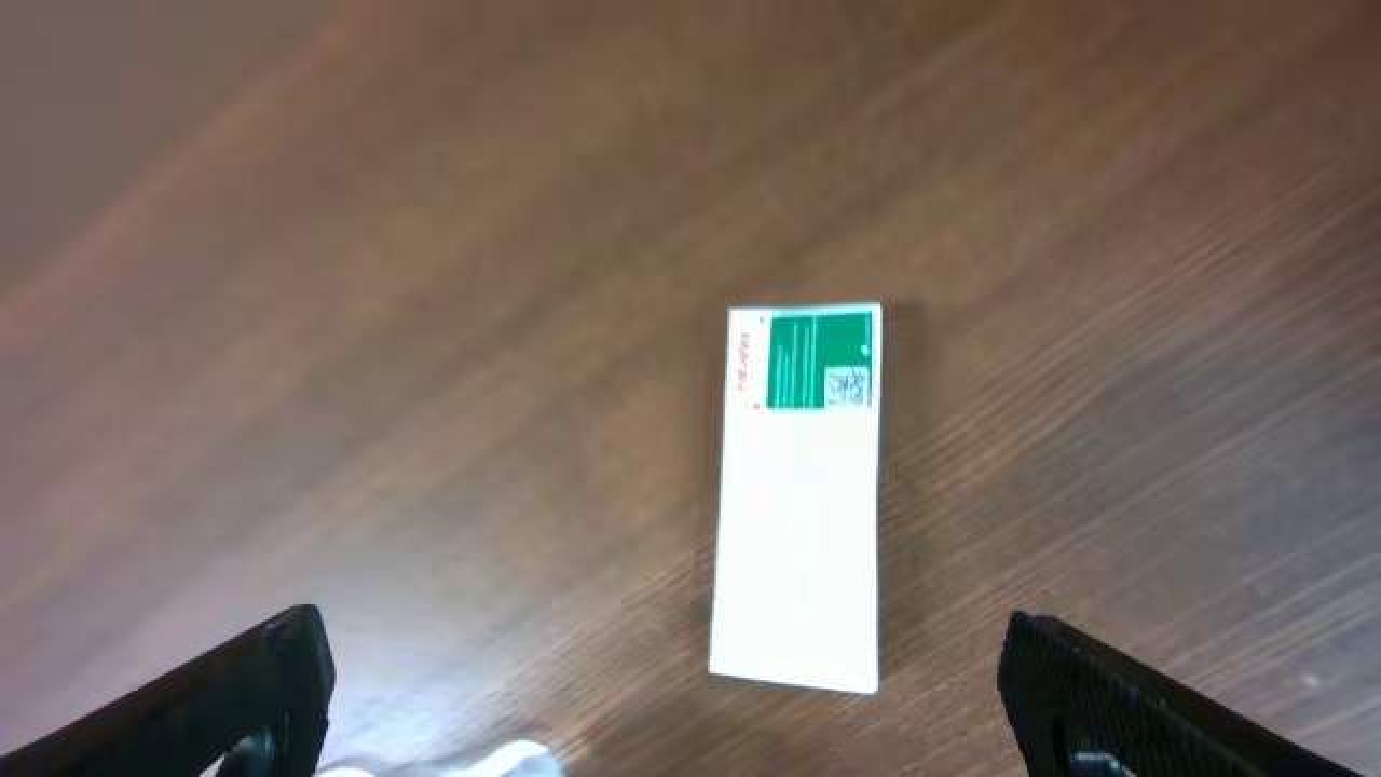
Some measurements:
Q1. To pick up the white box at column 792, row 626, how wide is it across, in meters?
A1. 0.049 meters

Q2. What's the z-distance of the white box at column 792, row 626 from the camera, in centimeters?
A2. 21.4 centimeters

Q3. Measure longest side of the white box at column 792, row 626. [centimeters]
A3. 11.9 centimeters

